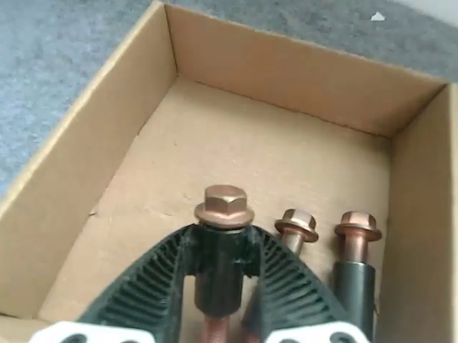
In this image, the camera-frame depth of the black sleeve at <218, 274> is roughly 4.3 inches.
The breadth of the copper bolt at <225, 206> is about 0.7 inches.
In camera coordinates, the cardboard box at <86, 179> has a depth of 5.8 inches.
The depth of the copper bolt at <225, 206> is 4.1 inches.
